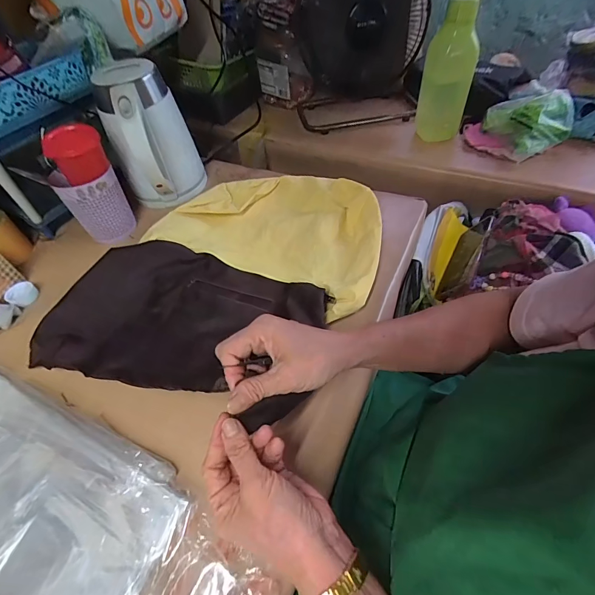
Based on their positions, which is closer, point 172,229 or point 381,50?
point 172,229

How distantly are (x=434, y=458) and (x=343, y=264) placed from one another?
0.990 ft

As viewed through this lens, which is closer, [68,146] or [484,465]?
[484,465]

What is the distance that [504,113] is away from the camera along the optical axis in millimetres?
738

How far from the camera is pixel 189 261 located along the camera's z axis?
55.5 cm

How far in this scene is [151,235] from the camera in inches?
22.75

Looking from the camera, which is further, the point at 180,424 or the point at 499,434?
the point at 180,424

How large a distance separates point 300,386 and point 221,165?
627mm

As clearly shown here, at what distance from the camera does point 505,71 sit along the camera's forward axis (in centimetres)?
87.7

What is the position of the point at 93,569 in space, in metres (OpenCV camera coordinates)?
(-0.187, 0.249, 0.322)

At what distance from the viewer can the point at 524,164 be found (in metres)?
0.712

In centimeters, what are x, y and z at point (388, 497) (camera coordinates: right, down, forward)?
(9.3, 20.4, 36.0)

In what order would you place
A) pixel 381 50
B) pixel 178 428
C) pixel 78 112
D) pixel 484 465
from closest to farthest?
pixel 484 465 → pixel 178 428 → pixel 78 112 → pixel 381 50

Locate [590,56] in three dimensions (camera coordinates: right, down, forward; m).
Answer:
(0.589, -0.484, 0.709)

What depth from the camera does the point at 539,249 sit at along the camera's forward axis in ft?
1.758

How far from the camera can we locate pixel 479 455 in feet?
0.803

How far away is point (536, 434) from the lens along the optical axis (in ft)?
0.715

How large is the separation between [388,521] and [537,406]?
0.635 feet

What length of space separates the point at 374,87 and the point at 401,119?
0.115 metres

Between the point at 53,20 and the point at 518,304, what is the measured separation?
0.838 meters

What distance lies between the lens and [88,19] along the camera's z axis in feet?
1.964

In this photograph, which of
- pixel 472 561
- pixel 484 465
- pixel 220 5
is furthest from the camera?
pixel 220 5
